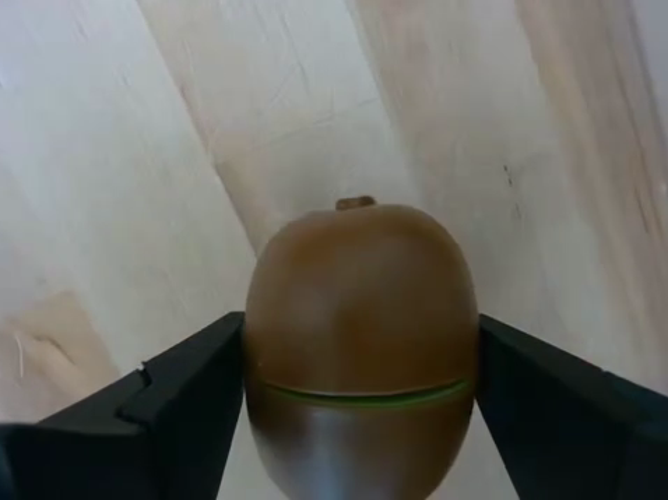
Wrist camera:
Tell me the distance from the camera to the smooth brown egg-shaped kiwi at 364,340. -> 9.0cm
